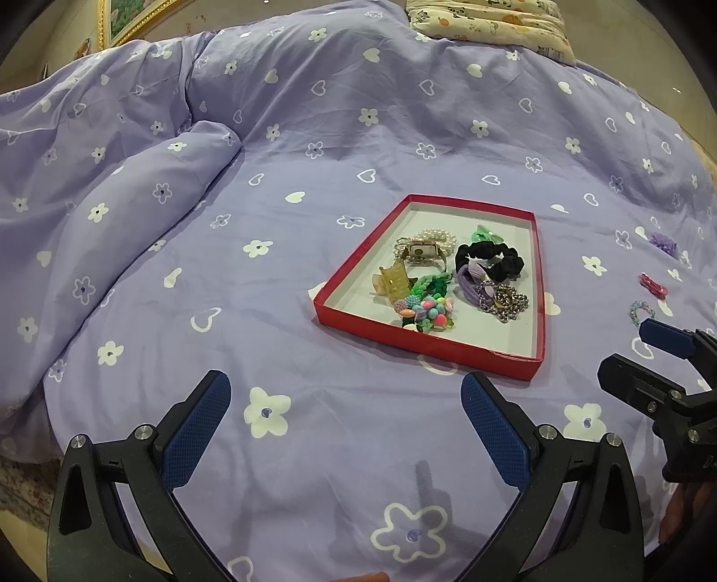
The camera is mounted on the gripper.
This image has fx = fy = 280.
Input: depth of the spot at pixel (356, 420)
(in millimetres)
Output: 185 mm
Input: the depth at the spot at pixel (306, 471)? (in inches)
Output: 6.3 in
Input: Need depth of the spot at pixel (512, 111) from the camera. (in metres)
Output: 0.428 m
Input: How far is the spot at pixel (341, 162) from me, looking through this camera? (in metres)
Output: 0.524 m
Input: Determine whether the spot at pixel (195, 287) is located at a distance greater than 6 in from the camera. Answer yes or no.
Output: yes
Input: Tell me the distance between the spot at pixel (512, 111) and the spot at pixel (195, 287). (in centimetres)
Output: 69.9 cm
